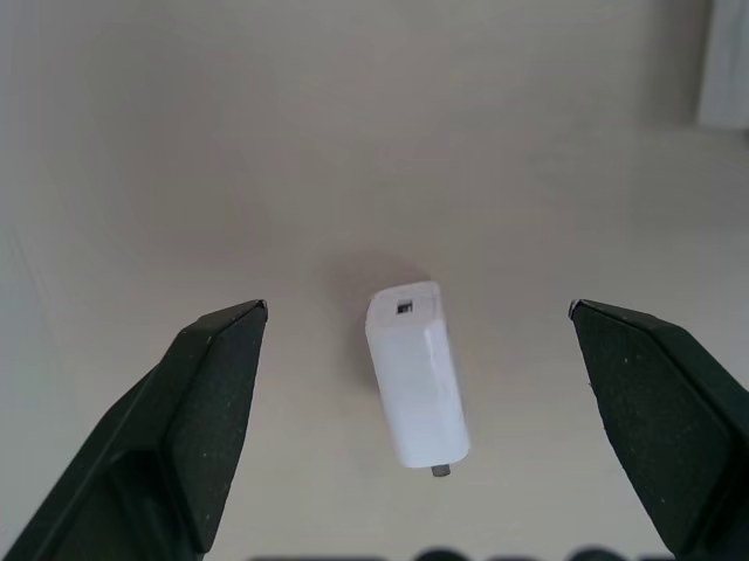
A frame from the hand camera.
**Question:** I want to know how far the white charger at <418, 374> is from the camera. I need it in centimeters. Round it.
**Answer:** About 13 cm.

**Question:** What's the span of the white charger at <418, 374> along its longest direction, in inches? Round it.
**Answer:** About 2 in.

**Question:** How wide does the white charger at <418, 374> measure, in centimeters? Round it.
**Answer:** About 2 cm.

